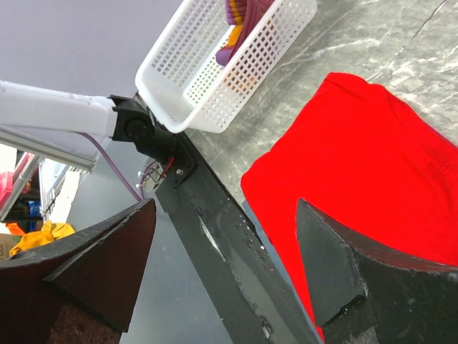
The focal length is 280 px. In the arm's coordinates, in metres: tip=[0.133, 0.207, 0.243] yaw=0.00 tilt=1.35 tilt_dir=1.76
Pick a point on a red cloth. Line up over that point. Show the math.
Red cloth: at (358, 154)
Spot straight below the gripper: (361, 251)
Gap right in the image ~ 0.025 m
Gap up in the image ~ 0.100 m
Image right, in the arm's axes = (cos(yaw), sin(yaw)) = (cos(0.00), sin(0.00)) = (1.000, 0.000)
Image up, in the arm's axes = (-sin(yaw), cos(yaw)) = (0.000, 1.000)
Move = gap right * image right + gap up * image up = 0.025 * (1.000, 0.000) + 0.100 * (0.000, 1.000) = (0.025, 0.100) m
Goal = tip + move = (0.133, 0.207) + (0.025, 0.100) = (0.158, 0.307) m
Length of the move = sqrt(0.025**2 + 0.100**2) = 0.103 m
Lined up before moving (within 0.02 m)? 0.103 >= 0.02, so no
